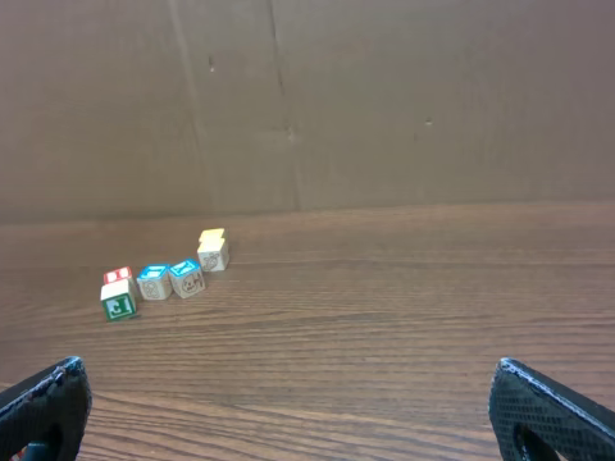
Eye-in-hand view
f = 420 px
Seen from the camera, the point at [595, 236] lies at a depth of 0.481 meters.
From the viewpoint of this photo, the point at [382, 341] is 0.371 meters away.
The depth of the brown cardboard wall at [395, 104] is 0.556 meters.
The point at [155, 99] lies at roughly 0.621 meters from the camera.
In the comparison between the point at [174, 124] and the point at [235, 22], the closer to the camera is the point at [235, 22].
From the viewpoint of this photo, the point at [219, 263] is 0.510 meters away.
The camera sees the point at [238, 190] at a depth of 0.660 meters.
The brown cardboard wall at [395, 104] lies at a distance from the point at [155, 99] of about 0.355 meters.
